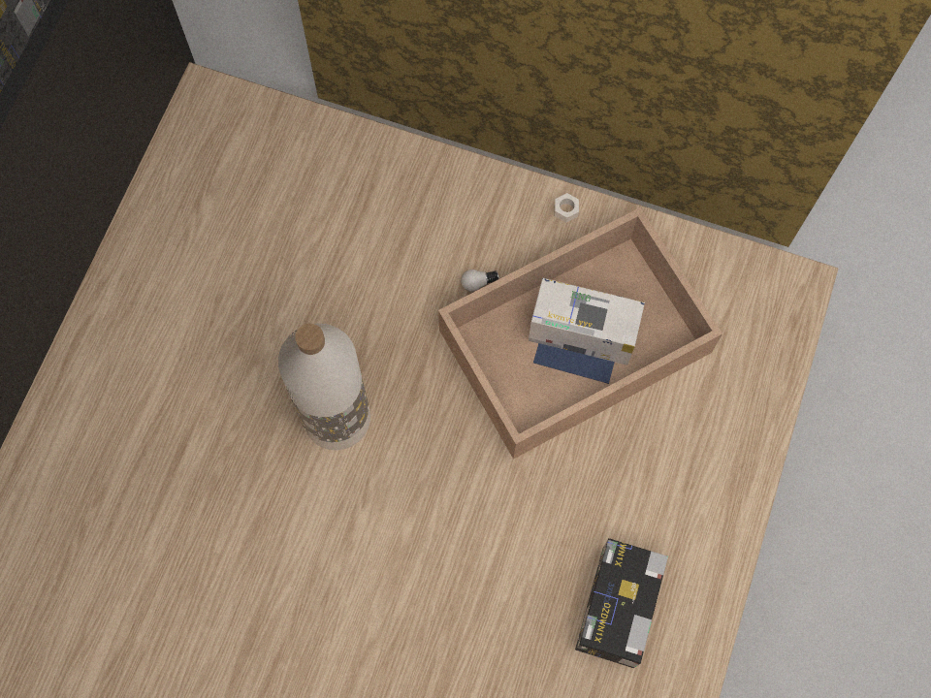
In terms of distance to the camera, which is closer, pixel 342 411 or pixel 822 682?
pixel 342 411

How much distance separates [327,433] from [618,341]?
0.381 meters

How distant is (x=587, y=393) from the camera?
1.640 metres

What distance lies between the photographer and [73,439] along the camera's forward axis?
1620mm

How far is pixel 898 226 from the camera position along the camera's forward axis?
8.091ft

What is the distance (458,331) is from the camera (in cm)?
159.0

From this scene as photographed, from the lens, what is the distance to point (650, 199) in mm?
2464

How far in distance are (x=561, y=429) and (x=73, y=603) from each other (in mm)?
644

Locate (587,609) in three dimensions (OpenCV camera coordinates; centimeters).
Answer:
(14.7, 31.5, 152.7)

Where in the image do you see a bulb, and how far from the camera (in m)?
(477, 279), 1.665 m

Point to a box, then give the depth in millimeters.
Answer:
[586, 321], 1592 millimeters

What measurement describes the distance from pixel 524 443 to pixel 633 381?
0.157 meters

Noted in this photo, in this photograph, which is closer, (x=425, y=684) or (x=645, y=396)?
(x=425, y=684)

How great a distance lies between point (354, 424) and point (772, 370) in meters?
0.554

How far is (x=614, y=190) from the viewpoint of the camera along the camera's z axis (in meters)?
2.482

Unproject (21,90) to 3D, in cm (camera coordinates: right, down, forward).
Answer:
(-48.5, -28.3, 137.8)

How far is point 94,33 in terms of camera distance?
4.913 ft

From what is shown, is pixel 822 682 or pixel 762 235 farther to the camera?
pixel 762 235

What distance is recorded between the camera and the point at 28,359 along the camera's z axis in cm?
161.0
